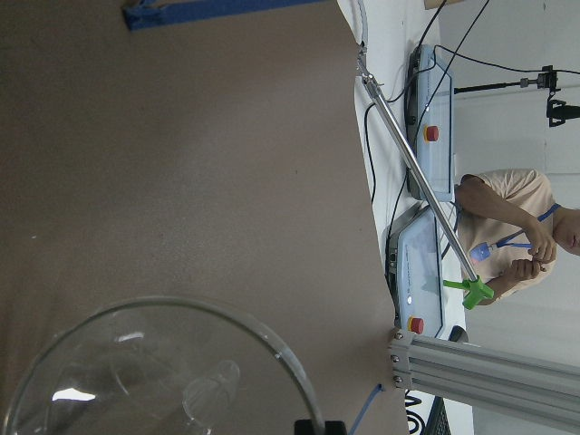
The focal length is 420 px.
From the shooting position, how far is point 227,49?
261 millimetres

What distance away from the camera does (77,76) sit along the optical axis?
0.184m

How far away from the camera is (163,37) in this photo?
221 mm

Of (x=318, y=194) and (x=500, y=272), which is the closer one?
(x=318, y=194)

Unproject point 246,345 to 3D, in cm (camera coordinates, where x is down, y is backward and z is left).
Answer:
(8.2, -27.4, 2.9)

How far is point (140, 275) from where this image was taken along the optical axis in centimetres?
21.4

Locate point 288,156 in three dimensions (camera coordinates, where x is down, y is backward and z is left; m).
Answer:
(-0.048, -0.320, 0.001)

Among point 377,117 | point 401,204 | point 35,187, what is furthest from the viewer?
point 401,204

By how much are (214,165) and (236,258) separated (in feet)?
0.204

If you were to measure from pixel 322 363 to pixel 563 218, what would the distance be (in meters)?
1.504

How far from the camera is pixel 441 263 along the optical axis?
920mm

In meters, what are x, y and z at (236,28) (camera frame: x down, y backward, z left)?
(-0.122, -0.267, 0.034)

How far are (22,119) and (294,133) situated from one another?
0.195 m

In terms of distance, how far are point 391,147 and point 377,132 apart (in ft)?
0.201

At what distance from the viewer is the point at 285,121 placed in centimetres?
31.4

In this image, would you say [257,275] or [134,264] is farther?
[257,275]

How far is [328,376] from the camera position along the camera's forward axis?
0.381 metres

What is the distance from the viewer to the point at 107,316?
20.0cm

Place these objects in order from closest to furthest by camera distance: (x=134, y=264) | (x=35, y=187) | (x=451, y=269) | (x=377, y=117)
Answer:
(x=35, y=187)
(x=134, y=264)
(x=377, y=117)
(x=451, y=269)

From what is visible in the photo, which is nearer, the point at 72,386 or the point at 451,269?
the point at 72,386

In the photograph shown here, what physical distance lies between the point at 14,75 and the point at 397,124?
1.963ft

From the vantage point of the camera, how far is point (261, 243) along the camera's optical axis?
0.970ft

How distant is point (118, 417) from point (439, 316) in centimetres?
84.6
